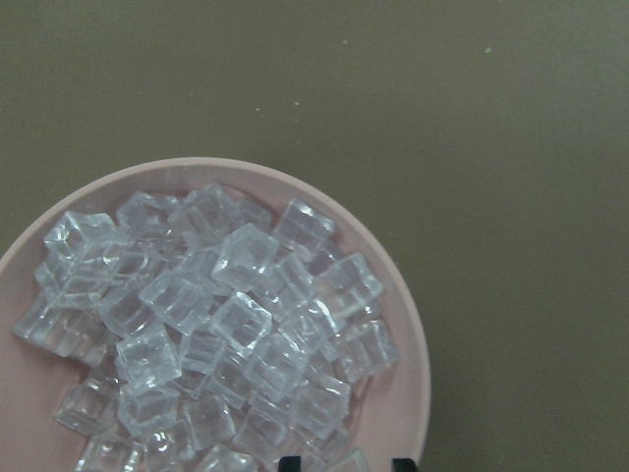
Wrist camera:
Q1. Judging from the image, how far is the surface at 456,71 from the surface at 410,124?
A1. 46mm

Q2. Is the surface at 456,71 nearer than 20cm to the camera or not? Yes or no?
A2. No

